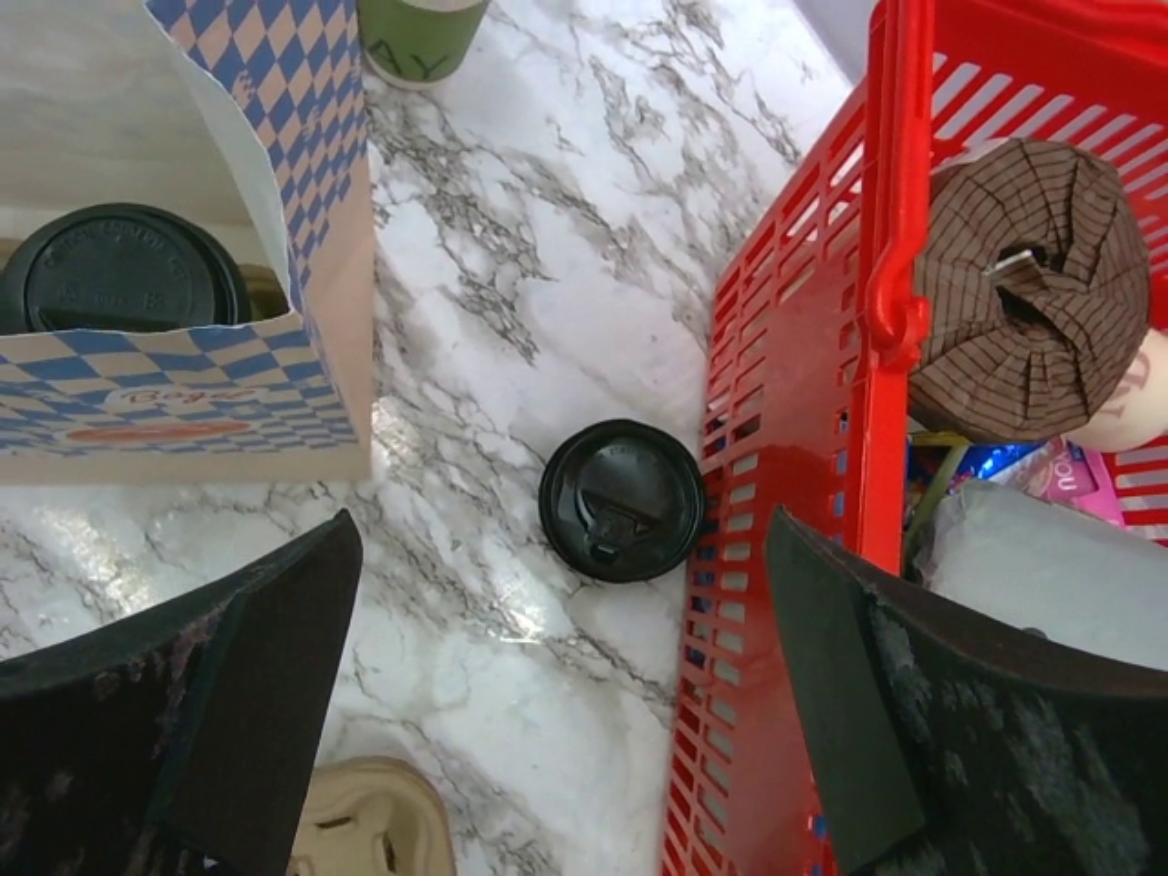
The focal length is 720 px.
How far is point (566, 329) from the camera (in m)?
0.451
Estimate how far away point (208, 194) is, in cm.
36.4
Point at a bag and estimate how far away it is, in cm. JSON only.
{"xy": [152, 72], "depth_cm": 26.3}
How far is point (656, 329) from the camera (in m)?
0.466
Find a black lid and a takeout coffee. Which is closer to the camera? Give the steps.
Black lid: at (623, 497), depth ~ 41.5 cm
Takeout coffee: at (112, 265), depth ~ 26.8 cm
Comparison: 26.8 < 41.5
Closer to the camera: takeout coffee
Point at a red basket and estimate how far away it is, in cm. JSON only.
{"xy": [822, 323], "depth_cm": 29.4}
